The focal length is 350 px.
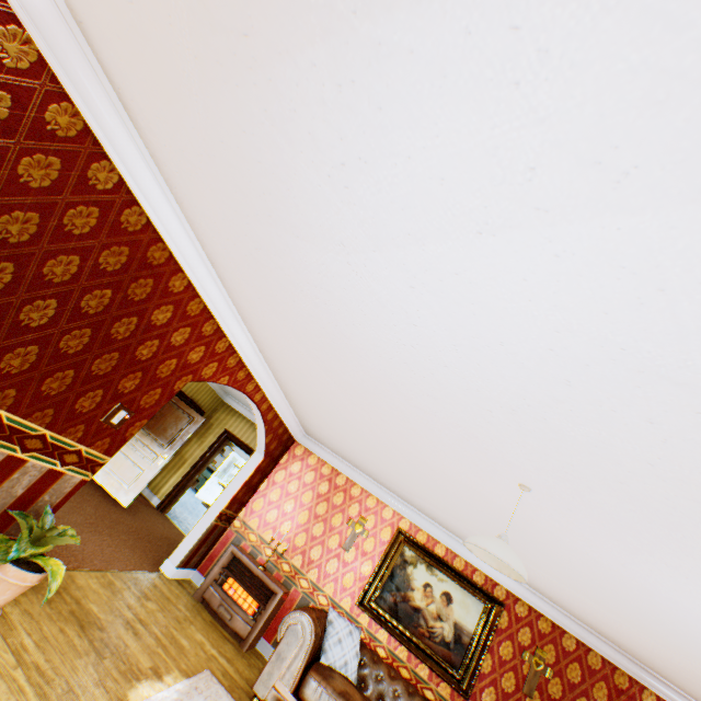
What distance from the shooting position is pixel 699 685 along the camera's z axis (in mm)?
4211

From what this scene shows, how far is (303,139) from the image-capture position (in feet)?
5.29

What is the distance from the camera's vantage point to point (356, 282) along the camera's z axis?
2203 mm

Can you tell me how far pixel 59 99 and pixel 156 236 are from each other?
1029 millimetres

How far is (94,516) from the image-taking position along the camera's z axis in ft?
18.8

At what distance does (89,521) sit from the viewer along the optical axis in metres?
5.41

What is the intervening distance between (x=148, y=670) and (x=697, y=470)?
15.8 feet

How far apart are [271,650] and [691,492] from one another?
631 cm

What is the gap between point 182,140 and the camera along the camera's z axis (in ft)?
7.16

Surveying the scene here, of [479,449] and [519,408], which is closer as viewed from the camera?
[519,408]

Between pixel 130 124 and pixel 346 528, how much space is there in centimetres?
647

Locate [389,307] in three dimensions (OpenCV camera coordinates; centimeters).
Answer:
(24, -27, 220)

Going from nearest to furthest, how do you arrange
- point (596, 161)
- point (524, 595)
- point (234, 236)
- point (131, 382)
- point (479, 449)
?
point (596, 161) < point (234, 236) < point (479, 449) < point (131, 382) < point (524, 595)

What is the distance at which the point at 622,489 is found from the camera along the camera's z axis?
7.11ft

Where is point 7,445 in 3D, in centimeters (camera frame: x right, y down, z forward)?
(-269, 74, 274)

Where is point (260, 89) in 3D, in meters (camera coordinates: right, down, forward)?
(-0.40, -1.15, 1.55)

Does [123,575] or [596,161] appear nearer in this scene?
[596,161]

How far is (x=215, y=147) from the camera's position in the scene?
80.2 inches

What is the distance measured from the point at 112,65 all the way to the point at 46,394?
2.41 metres

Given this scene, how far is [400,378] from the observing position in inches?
112

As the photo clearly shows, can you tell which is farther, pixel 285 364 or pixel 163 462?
pixel 163 462

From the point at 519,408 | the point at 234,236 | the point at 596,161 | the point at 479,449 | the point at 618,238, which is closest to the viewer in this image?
the point at 596,161

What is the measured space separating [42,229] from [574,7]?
2.98 meters
